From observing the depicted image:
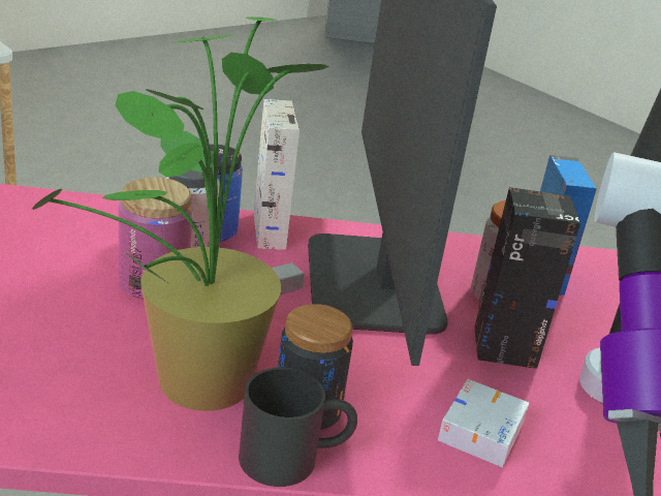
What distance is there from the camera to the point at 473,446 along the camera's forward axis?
0.919 m

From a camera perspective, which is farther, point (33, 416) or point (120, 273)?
point (120, 273)

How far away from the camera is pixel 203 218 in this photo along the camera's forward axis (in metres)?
1.127

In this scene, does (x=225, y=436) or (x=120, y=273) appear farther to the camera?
(x=120, y=273)

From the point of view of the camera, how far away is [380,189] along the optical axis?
1.164m

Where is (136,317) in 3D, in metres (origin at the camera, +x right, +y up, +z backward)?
(-0.229, -0.082, -1.060)

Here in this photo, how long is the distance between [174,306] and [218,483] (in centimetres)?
17.3

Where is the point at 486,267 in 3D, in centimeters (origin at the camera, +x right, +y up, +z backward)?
(20.1, -2.5, -115.2)

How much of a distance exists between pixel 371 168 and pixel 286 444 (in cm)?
53.3

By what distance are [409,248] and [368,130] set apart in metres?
0.413

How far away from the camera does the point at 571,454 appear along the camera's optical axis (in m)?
0.945

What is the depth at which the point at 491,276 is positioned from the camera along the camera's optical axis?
1.061 m

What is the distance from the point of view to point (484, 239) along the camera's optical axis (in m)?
1.150

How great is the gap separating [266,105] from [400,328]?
352 mm

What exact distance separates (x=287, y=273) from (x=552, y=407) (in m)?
0.362

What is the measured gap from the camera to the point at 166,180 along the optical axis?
3.577ft

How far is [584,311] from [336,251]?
0.342 m

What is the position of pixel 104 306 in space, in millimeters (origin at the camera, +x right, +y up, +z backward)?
(-269, -70, -1072)

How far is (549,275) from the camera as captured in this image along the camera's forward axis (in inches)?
39.55

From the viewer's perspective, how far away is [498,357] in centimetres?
106.5
